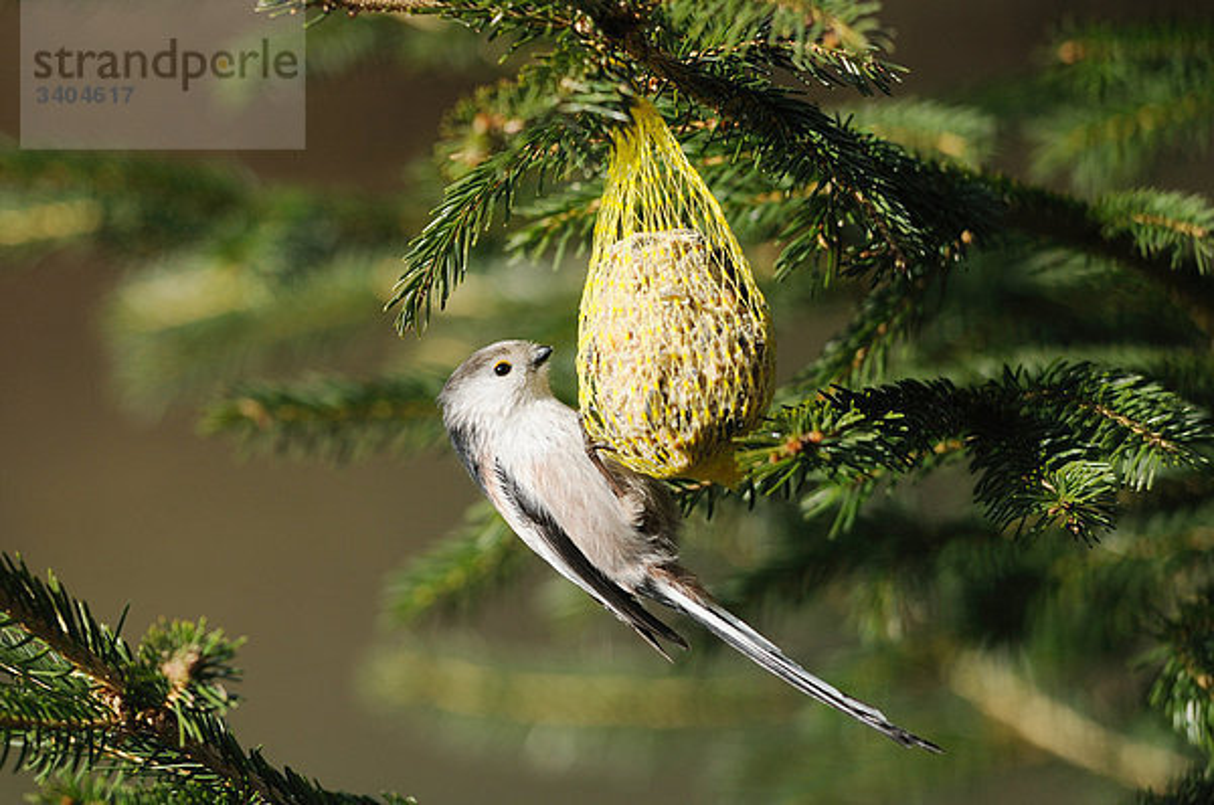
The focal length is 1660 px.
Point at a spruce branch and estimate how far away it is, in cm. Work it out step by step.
Pixel: (998, 433)
Endpoints: (743, 441), (1212, 437)
Size in the image = sqrt((1212 - 743)^2 + (441 - 437)^2) = 469 px
Actual size ≈ 13.7 cm
Depth = focal length * actual size / size in the image = 1660 * 13.7 / 469 = 48.5 cm
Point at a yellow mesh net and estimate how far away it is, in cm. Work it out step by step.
Pixel: (670, 316)
Endpoints: (646, 102), (686, 474)
Size in the image = sqrt((686 - 646)^2 + (474 - 102)^2) = 374 px
Actual size ≈ 11.3 cm
Depth = focal length * actual size / size in the image = 1660 * 11.3 / 374 = 50.2 cm
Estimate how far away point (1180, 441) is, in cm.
48.0
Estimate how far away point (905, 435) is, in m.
0.481
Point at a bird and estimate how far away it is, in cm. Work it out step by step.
Pixel: (599, 514)
Endpoints: (450, 377), (939, 749)
Size in the image = sqrt((939 - 450)^2 + (749 - 377)^2) = 614 px
Actual size ≈ 21.4 cm
Depth = focal length * actual size / size in the image = 1660 * 21.4 / 614 = 57.9 cm
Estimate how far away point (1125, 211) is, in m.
0.560
